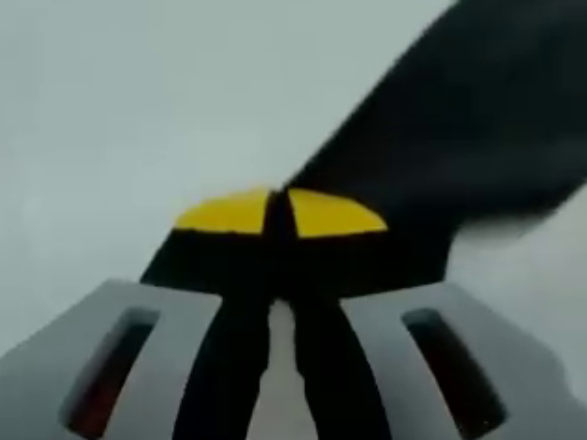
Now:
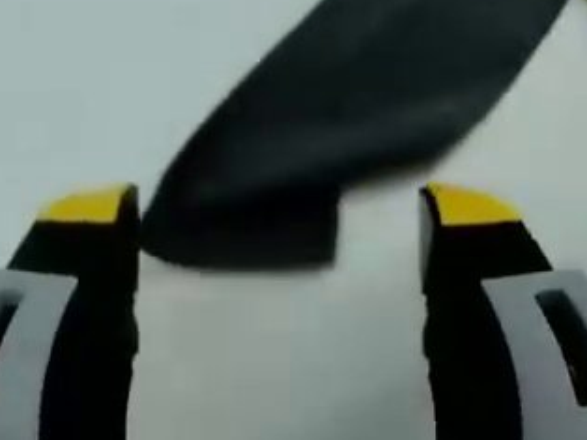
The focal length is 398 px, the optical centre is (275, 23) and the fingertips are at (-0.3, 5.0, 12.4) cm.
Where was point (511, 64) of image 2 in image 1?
out of view
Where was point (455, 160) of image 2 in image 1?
[567, 213]
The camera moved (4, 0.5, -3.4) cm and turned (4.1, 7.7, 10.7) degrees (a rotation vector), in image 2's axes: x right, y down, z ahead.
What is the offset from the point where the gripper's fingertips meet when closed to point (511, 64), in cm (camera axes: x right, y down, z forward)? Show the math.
In image 1: out of view, so can't triangulate
Depth by eye ≈ 19.5 cm
Right of the camera ≈ 13.3 cm
Down from the camera ≈ 2.3 cm
Offset = (right, down, depth) - fingertips = (13.3, 2.3, 19.5) - (-0.3, 5.0, 12.4) = (13.6, -2.7, 7.1) cm
Between the fingers? no
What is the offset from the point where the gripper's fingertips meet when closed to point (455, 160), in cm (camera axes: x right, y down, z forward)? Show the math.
In image 1: (567, 213)
Lens distortion: too large to triangulate
Depth by eye ≈ 16.5 cm
Right of the camera ≈ 8.4 cm
Down from the camera ≈ 6.4 cm
Offset = (right, down, depth) - fingertips = (8.4, 6.4, 16.5) - (-0.3, 5.0, 12.4) = (8.7, 1.4, 4.1) cm
Between the fingers? no
